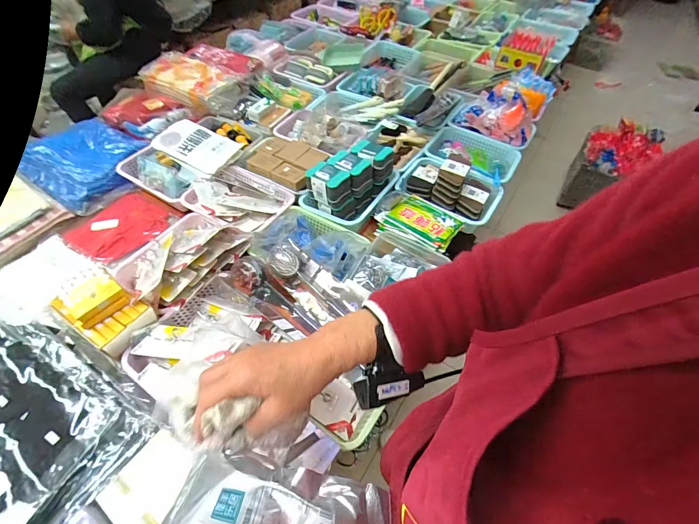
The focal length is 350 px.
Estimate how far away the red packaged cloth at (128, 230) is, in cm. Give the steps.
Edges: (62, 238), (183, 214)
Physical size ~ 38.7 cm
Size in pixels = sqrt((183 - 62)**2 + (238 - 214)**2) = 123 px
Depth = focal length * physical size / size in pixels = 350 * 38.7 / 123 = 110.1 cm
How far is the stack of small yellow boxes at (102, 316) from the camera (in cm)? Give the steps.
Edges: (55, 297), (122, 352)
Physical size ~ 19.2 cm
Size in pixels = sqrt((122 - 55)**2 + (352 - 297)**2) = 87 px
Depth = focal length * physical size / size in pixels = 350 * 19.2 / 87 = 77.2 cm
